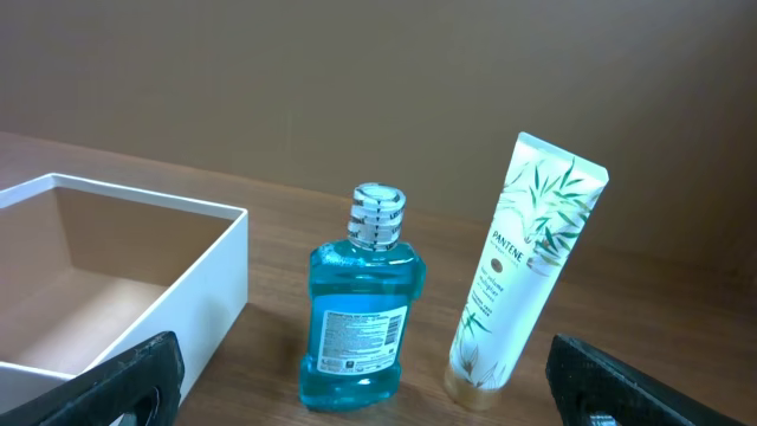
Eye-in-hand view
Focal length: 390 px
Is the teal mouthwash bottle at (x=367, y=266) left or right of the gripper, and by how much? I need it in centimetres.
0.5 centimeters to the left.
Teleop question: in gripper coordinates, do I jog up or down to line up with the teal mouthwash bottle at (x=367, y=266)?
Down.
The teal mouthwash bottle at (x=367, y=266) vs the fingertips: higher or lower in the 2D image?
Higher.
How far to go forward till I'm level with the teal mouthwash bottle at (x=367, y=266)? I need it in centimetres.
12.5 centimeters.
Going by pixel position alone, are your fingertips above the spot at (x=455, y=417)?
Yes.
